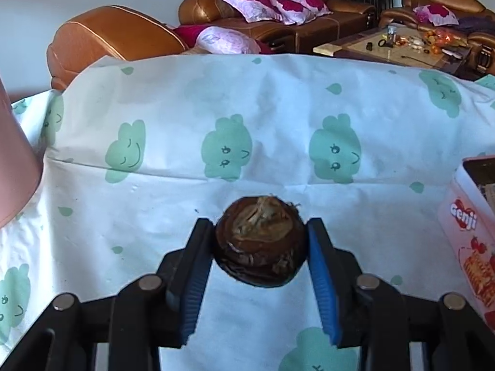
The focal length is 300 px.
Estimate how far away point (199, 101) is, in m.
0.27
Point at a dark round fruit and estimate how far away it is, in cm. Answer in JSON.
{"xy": [260, 245], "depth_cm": 10.1}
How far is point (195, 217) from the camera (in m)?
0.21
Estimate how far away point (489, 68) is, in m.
2.33
